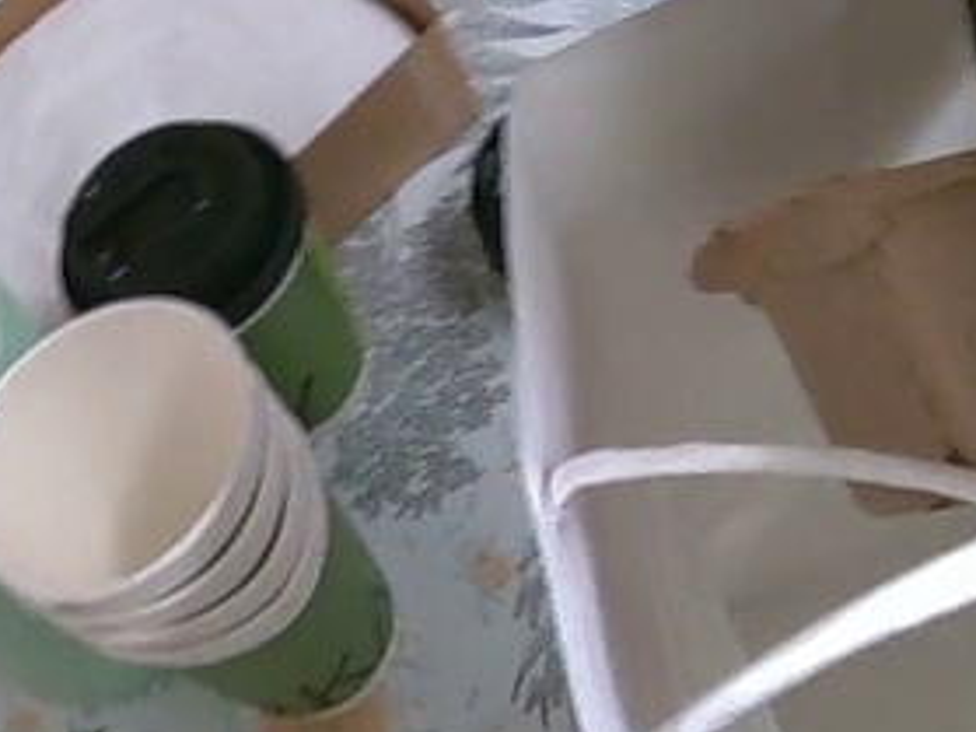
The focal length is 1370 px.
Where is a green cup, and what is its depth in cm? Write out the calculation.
Pixel: (327, 656)
Endpoints: (257, 705), (374, 561)
Size in pixels = sqrt((374 - 257)^2 + (705 - 561)^2) = 186 px
Real size ≈ 5.8 cm
Depth = focal length * real size / size in pixels = 1370 * 5.8 / 186 = 42.7 cm
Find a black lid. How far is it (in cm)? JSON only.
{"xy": [194, 211], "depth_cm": 44.3}
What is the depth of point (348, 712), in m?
0.47
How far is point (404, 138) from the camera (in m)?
0.56
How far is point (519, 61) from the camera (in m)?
0.59
